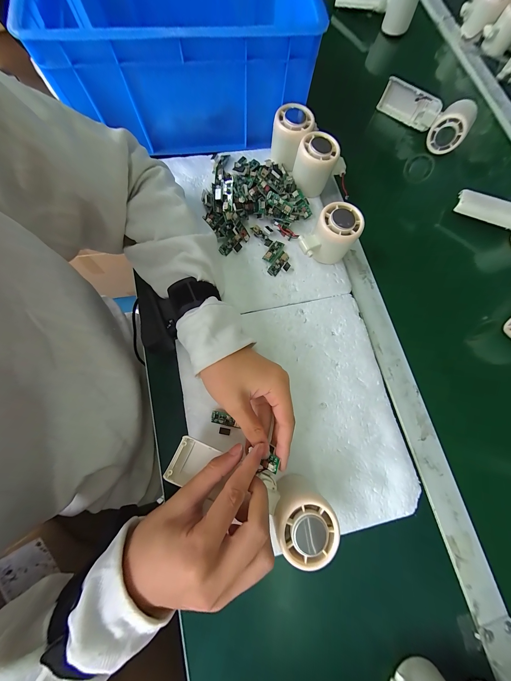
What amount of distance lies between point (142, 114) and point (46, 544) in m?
0.603

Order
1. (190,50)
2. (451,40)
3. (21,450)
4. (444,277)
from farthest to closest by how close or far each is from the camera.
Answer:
(444,277), (451,40), (190,50), (21,450)

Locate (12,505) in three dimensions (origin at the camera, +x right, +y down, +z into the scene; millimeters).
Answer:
(-231, 157, 205)

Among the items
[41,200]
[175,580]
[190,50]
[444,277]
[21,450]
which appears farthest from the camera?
[444,277]

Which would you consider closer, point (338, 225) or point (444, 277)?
point (338, 225)

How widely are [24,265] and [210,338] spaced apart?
0.151 m

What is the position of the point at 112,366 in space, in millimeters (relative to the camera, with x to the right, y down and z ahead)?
(-172, 31, 260)

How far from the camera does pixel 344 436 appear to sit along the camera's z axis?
0.860 feet

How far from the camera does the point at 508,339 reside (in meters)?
0.319

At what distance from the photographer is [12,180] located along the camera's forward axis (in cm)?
16.8

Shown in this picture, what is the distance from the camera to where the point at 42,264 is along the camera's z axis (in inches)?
6.88

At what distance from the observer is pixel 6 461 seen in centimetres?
20.3

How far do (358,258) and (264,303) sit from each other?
0.556 feet

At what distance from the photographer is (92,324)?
0.220 m

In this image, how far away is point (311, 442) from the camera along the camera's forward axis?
0.256 m

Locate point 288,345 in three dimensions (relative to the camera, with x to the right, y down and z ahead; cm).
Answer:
(4.2, 0.6, 28.2)

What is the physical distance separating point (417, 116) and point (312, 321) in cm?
45.4

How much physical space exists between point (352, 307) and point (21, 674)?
0.433 m

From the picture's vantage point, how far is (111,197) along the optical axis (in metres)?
0.203

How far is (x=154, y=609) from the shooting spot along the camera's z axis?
16.1 centimetres

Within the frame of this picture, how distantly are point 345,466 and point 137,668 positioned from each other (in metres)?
0.346

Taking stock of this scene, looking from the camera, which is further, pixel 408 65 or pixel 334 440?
pixel 408 65

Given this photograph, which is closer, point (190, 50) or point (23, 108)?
point (23, 108)
